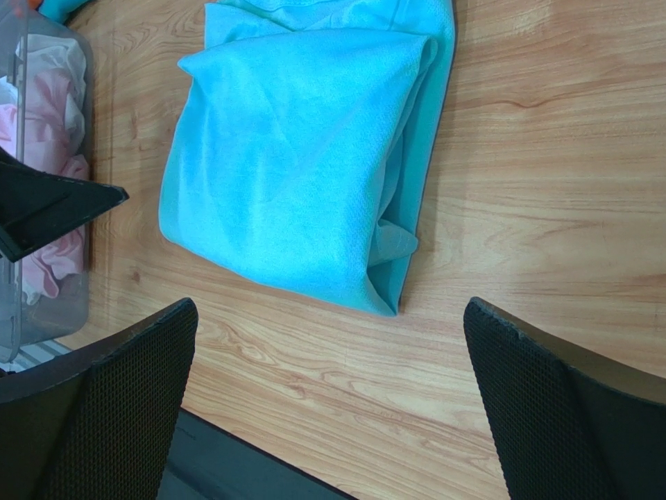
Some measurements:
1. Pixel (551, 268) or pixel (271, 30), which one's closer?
Pixel (551, 268).
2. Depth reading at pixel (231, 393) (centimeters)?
38.4 cm.
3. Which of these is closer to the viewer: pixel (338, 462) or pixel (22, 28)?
Pixel (338, 462).
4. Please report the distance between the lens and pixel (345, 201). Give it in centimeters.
24.4 cm.
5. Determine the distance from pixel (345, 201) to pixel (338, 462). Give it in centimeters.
18.4 cm.
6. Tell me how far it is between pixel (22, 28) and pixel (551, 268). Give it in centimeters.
64.2 cm.
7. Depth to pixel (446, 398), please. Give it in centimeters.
25.8 cm.
